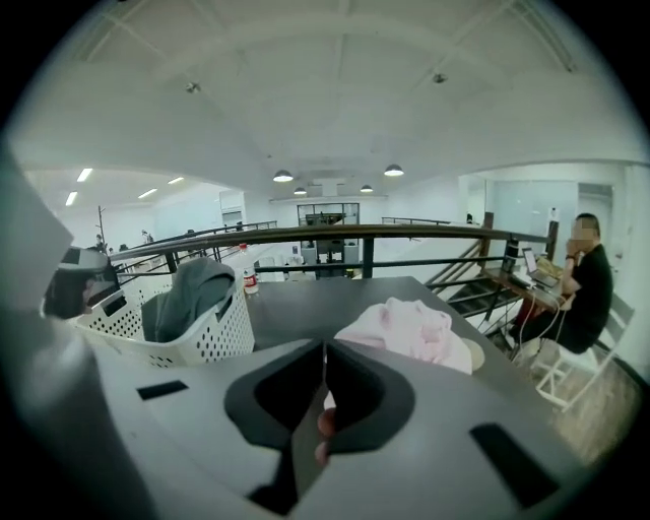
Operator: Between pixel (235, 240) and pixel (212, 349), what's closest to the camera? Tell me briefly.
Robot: Should be pixel (212, 349).
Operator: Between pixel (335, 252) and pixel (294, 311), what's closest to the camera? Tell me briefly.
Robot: Should be pixel (294, 311).
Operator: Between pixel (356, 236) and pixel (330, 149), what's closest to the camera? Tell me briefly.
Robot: Should be pixel (356, 236).
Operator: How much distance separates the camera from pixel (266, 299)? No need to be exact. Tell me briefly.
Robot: Approximately 62 cm.
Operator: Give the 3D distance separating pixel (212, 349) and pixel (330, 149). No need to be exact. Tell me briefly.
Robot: Estimated: 536 cm.
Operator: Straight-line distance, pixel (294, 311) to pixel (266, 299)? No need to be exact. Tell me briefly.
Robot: Approximately 16 cm.
